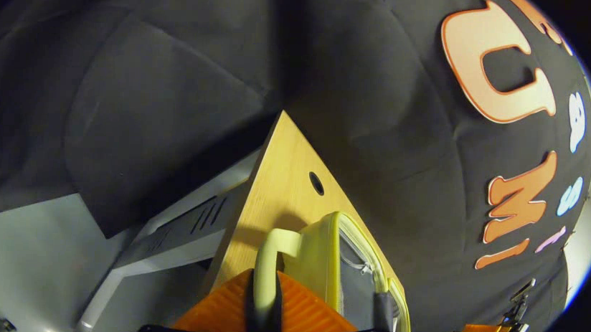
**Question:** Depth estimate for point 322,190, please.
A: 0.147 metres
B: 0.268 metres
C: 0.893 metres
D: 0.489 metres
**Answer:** D: 0.489 metres

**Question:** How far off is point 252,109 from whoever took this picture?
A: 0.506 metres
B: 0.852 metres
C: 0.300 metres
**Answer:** A: 0.506 metres

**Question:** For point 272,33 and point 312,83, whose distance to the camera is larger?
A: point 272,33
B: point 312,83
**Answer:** B: point 312,83

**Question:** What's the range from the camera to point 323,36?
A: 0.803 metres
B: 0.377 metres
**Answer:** B: 0.377 metres

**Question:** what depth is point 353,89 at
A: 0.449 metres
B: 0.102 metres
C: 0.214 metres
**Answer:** A: 0.449 metres

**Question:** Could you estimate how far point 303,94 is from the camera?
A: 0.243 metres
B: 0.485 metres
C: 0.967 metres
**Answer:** B: 0.485 metres

